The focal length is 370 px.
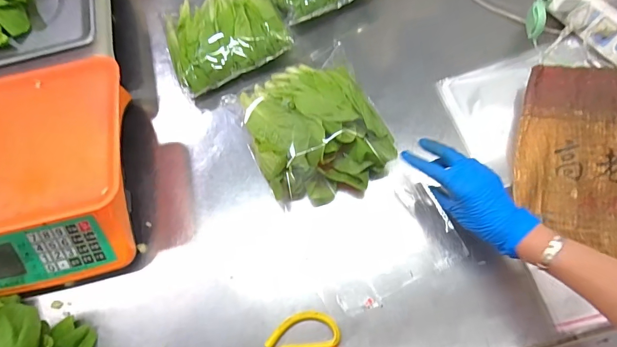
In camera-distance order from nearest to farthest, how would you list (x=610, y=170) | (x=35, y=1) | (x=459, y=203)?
(x=459, y=203) < (x=610, y=170) < (x=35, y=1)

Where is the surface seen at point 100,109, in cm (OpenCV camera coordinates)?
(-28.0, -8.6, 50.5)

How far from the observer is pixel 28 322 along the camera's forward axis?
1.483 feet

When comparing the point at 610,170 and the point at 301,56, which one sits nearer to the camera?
the point at 610,170

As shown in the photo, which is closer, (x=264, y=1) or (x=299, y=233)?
(x=299, y=233)

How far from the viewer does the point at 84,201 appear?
0.466 meters

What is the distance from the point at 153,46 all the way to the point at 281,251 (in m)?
0.453

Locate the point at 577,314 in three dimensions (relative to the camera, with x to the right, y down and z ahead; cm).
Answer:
(32.8, 17.1, 44.7)

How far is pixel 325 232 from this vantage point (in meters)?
0.551

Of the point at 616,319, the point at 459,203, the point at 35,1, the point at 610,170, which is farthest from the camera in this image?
the point at 35,1

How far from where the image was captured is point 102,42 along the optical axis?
603 mm

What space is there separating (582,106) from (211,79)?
57.0cm

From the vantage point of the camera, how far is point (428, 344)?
46.4 centimetres

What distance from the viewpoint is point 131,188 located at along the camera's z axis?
1.913ft

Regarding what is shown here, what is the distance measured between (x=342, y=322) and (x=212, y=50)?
0.453 m

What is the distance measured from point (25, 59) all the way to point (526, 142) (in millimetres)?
760

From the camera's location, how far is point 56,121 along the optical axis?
509mm

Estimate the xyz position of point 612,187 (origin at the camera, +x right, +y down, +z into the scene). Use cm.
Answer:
(41.4, 1.9, 49.6)

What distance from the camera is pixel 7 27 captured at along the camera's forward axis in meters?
0.576

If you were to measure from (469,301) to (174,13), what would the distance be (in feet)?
2.230

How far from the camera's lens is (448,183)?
1.439 feet

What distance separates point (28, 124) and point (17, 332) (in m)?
0.263

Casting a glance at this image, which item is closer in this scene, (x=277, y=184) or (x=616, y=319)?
(x=616, y=319)
